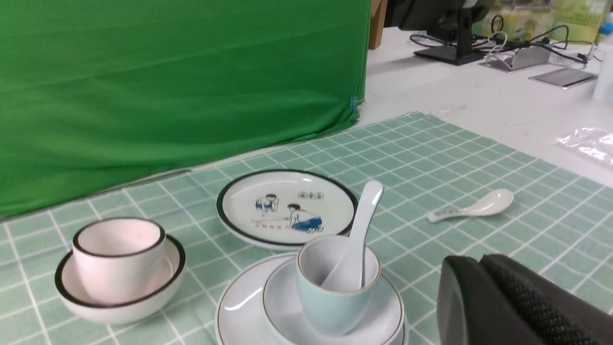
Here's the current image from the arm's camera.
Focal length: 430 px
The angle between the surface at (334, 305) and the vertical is 13°.
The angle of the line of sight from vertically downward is 61°.
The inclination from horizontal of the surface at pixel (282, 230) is 2°.
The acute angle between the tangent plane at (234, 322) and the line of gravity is 69°.
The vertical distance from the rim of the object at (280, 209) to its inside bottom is 1.7 cm.
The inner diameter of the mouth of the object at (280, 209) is 17.6 cm.
